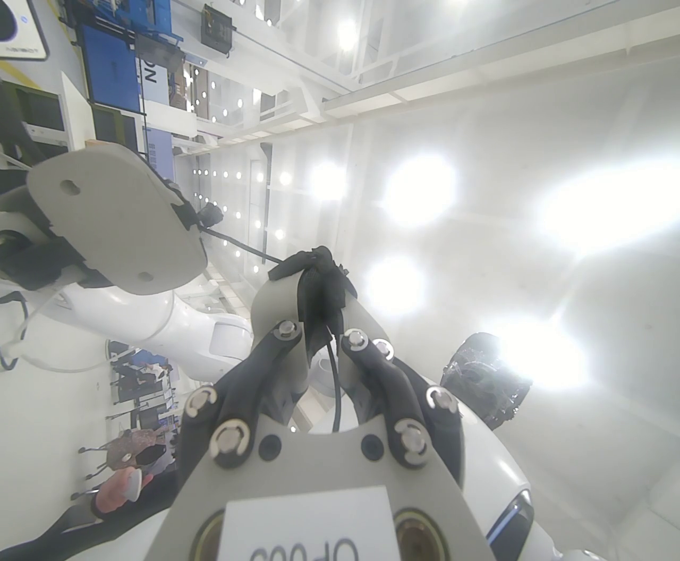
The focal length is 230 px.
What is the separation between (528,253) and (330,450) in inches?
173.17

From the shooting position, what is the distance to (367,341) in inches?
3.57

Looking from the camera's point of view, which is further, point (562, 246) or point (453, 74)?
point (453, 74)

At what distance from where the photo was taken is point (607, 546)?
2732 mm

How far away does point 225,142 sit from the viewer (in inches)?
257.83

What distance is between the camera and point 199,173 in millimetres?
6715

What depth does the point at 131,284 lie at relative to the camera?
0.107 metres

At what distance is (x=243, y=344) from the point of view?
39.4 cm

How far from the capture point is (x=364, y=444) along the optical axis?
0.063 meters

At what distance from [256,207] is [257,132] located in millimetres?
1851

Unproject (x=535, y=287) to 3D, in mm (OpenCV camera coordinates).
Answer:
(3024, 122, 3431)

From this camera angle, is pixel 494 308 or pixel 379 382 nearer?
pixel 379 382

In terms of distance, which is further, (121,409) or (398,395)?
(121,409)

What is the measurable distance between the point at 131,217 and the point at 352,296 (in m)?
0.098

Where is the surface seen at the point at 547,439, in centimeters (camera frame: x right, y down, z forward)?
(294.4, 213.6, 315.5)

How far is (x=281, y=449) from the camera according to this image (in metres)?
0.061

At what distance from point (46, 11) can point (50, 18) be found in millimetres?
104
